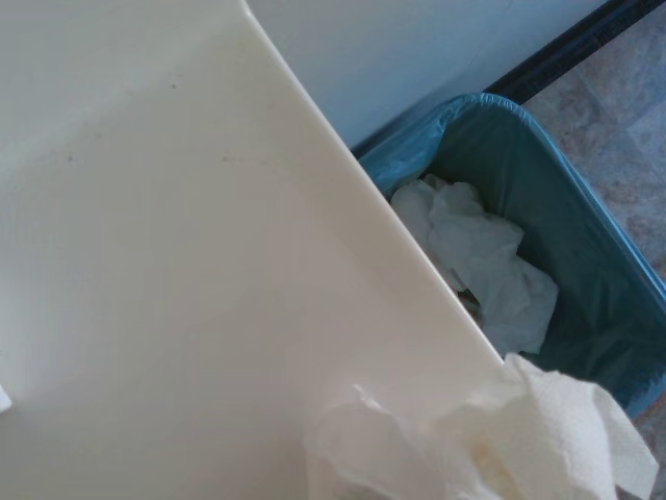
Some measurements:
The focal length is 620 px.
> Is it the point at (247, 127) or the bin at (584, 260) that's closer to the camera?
the point at (247, 127)
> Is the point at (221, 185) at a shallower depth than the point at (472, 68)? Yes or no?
yes
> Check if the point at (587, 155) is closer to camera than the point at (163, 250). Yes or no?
no
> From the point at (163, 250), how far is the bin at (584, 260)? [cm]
around 63.1 cm
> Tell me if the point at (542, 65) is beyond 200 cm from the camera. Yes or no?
no
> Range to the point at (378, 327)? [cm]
around 18.2 cm
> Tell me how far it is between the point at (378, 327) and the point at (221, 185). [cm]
around 6.3 cm
